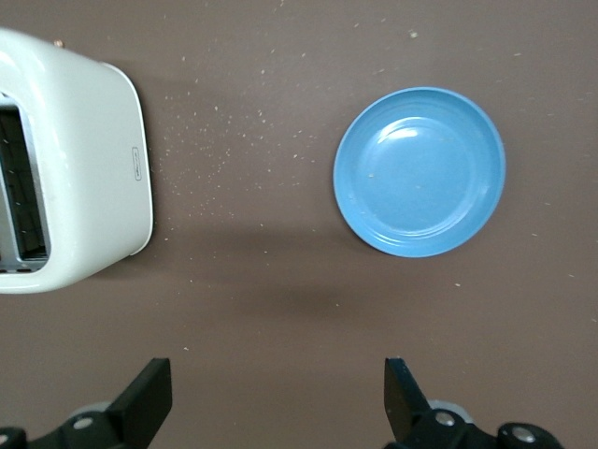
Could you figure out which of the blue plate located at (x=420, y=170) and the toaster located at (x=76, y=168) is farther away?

The blue plate

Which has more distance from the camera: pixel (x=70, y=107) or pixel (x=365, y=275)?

Pixel (x=365, y=275)

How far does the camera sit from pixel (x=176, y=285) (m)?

Around 0.485m

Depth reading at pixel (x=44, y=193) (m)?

Around 0.295m

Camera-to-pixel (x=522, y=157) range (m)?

Around 0.439m

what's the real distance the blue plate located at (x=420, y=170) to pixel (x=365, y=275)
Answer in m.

Around 0.149m

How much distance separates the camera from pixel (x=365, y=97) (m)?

Around 0.429m

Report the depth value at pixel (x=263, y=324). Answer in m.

Around 0.493m

